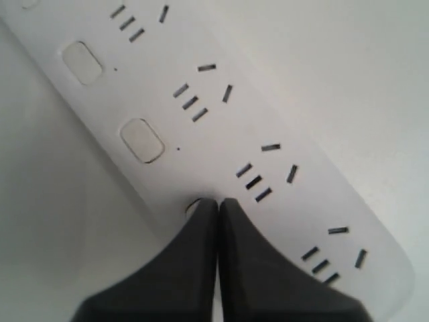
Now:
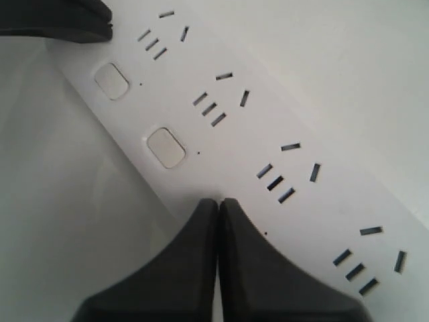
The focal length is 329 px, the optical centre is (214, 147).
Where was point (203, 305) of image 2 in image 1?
on the gripper
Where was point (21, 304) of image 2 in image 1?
out of view
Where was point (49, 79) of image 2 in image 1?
out of view
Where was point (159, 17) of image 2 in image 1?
out of view
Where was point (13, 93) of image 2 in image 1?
out of view
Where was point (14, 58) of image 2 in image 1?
out of view
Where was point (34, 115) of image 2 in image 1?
out of view
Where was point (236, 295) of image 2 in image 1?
on the gripper
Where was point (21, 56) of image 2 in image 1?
out of view
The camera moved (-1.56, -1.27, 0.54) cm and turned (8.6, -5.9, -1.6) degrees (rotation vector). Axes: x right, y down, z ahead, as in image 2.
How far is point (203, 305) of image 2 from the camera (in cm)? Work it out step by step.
Match in image 1: it moves with the camera, so can't triangulate
Depth by eye ≈ 5.4 cm
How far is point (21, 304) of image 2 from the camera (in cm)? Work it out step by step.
Match in image 1: out of view, so can't triangulate
Depth by eye ≈ 16.5 cm
